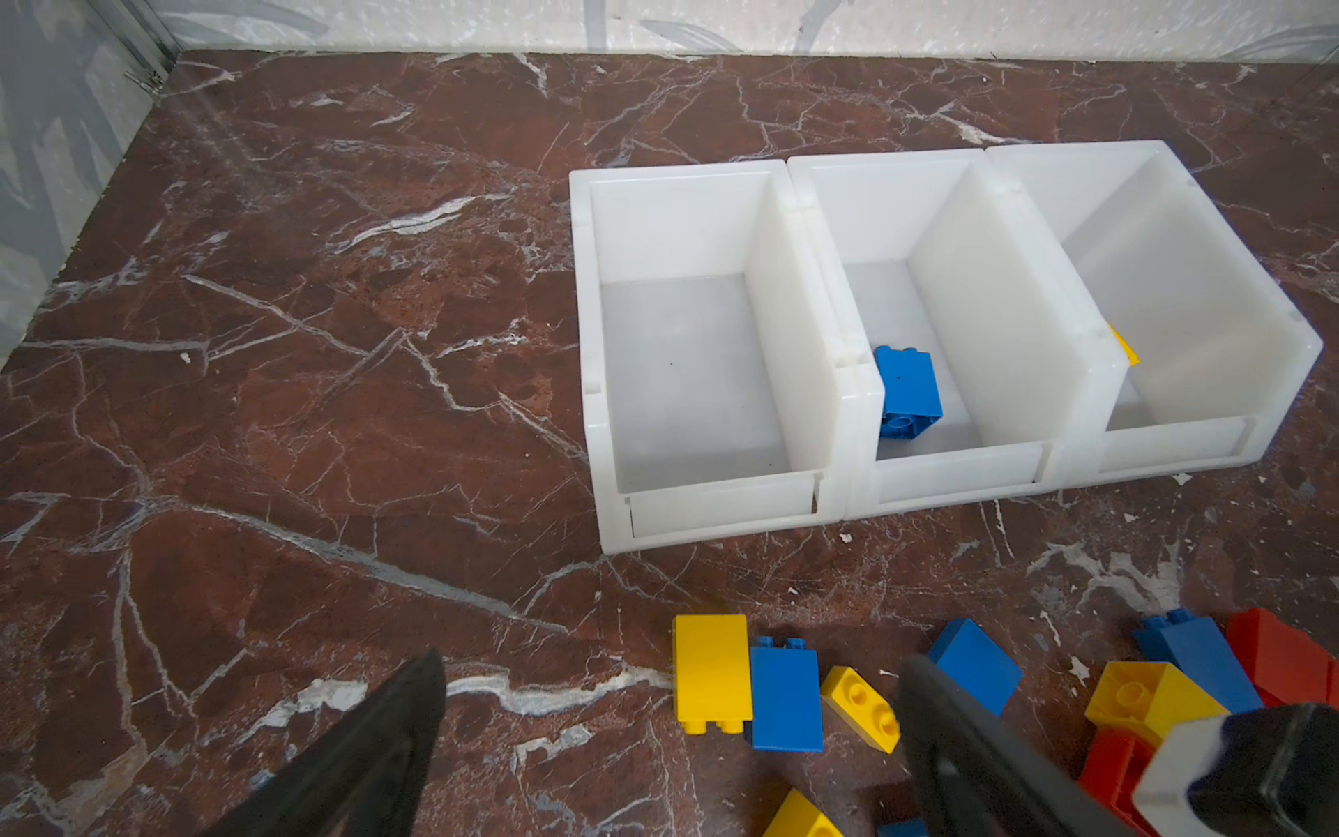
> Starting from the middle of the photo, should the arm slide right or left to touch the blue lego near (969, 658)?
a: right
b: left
a
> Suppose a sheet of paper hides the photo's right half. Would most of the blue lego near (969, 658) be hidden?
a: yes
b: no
a
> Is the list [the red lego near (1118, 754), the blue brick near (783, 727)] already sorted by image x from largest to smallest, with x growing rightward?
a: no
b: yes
b
